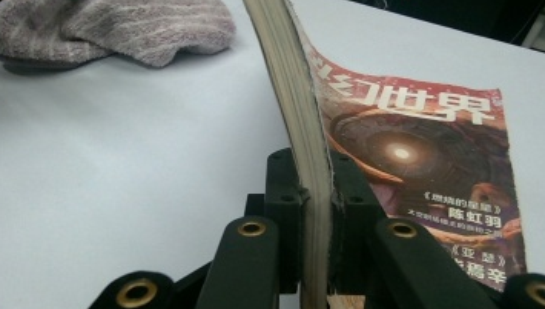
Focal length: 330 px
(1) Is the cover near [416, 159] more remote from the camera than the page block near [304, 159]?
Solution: yes
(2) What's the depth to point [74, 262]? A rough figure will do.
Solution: about 16cm
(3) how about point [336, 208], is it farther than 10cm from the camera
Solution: no
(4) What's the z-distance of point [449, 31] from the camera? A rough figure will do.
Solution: about 42cm
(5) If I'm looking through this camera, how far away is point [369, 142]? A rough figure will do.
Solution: about 22cm
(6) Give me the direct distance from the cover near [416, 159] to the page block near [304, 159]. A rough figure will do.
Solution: about 15cm
